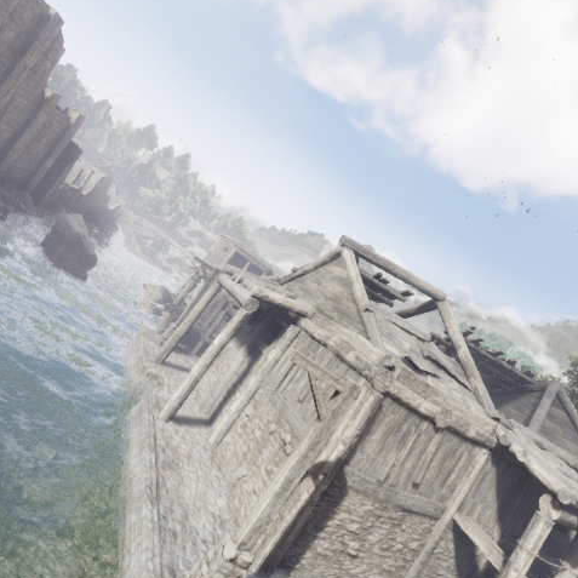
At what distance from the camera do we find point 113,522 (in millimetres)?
9088

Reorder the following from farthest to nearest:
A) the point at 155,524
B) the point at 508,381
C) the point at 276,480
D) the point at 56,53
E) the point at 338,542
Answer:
the point at 56,53 > the point at 508,381 > the point at 338,542 > the point at 155,524 > the point at 276,480

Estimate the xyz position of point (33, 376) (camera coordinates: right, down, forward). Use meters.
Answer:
(-8.45, 2.88, 12.84)

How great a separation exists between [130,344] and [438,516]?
1574 cm

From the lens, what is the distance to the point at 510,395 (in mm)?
21085

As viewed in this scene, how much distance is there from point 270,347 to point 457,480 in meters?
7.31

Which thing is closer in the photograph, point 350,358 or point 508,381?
point 350,358

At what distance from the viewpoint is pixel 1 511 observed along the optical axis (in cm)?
765

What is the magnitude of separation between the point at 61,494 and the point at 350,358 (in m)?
7.69

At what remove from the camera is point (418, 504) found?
1104 centimetres

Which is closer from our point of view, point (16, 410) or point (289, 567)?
point (289, 567)

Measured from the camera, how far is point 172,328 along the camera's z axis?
19.6m

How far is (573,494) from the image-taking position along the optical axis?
31.9 ft

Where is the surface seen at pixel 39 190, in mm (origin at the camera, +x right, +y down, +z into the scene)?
(-25902, -10194, 40074)

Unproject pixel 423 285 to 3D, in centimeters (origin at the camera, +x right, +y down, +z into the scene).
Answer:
(519, -14, 1497)

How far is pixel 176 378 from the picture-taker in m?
17.0

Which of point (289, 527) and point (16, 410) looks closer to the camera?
point (289, 527)

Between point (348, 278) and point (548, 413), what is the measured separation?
14.1 meters

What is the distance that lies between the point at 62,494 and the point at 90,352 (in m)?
9.56

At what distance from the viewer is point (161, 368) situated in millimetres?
16872

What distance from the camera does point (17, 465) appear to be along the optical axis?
900 centimetres

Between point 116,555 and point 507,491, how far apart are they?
37.7ft

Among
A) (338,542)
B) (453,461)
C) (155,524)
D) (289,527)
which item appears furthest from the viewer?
(453,461)
